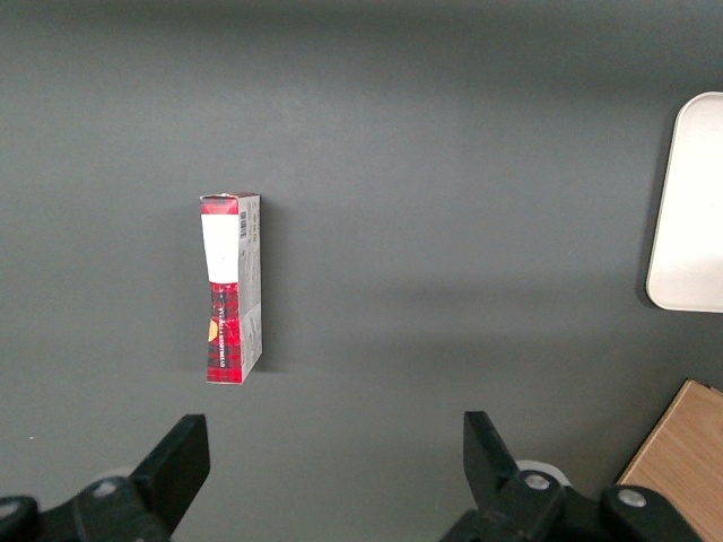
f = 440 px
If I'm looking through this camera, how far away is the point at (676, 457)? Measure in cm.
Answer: 54.1 cm
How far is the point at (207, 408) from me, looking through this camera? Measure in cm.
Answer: 58.8 cm
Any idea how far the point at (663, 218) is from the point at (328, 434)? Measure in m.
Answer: 0.504 m
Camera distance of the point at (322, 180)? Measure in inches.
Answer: 20.5 in
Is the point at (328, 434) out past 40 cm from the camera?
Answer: yes
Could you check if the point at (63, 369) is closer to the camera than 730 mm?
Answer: yes
